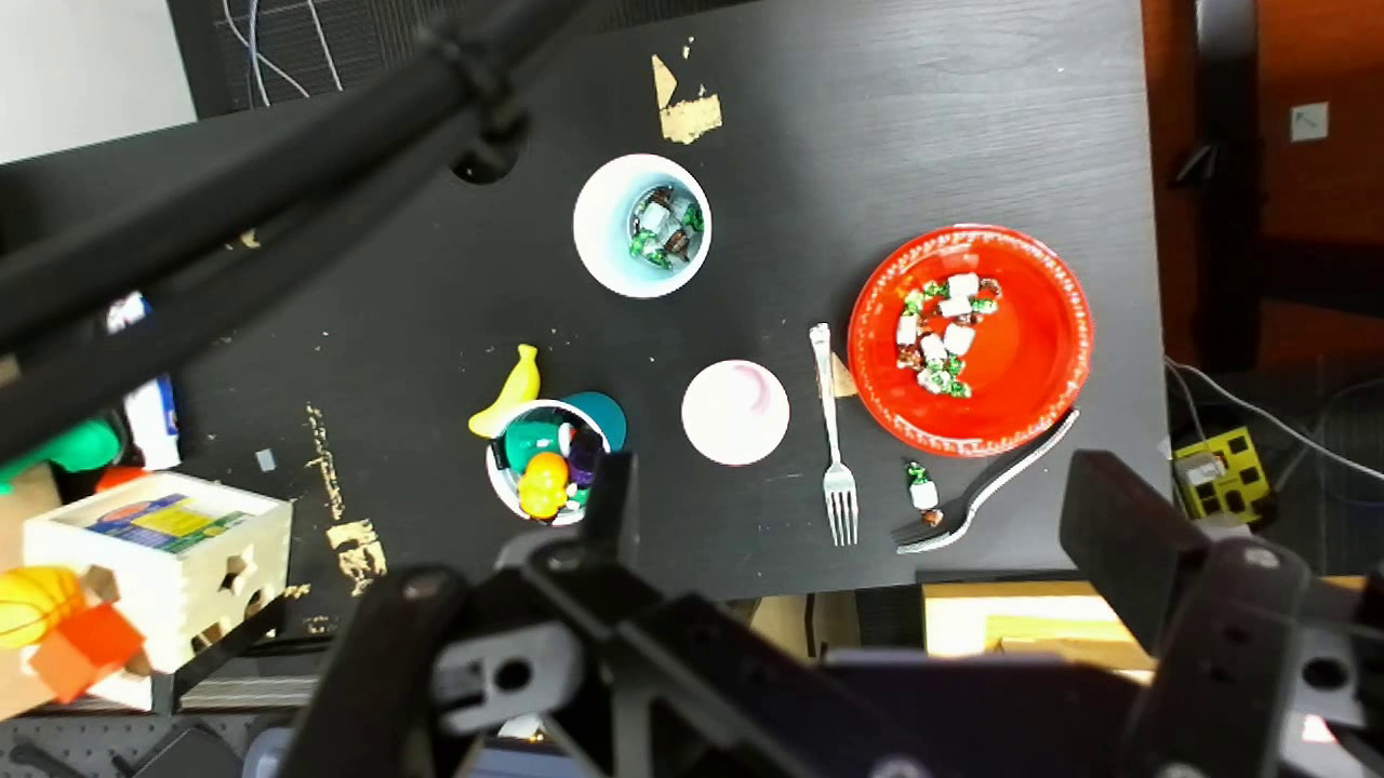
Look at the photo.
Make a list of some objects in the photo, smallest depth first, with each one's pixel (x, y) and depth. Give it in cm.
1. orange toy fruit: [541, 490], 57.3 cm
2. white cup: [603, 205], 58.9 cm
3. toy basketball: [34, 600], 61.4 cm
4. orange toy block: [90, 645], 62.3 cm
5. wrapped candy: [962, 286], 62.7 cm
6. pink lid: [735, 412], 63.1 cm
7. red plate: [1028, 362], 63.2 cm
8. wrapped candy: [957, 339], 63.5 cm
9. wrapped candy: [907, 324], 63.7 cm
10. wrapped candy: [646, 245], 64.1 cm
11. wrapped candy: [933, 380], 64.3 cm
12. white wooden box: [184, 559], 64.5 cm
13. wrapped candy: [923, 494], 67.9 cm
14. yellow plastic part: [521, 385], 68.3 cm
15. silver fork: [839, 486], 69.0 cm
16. white tube: [149, 410], 74.8 cm

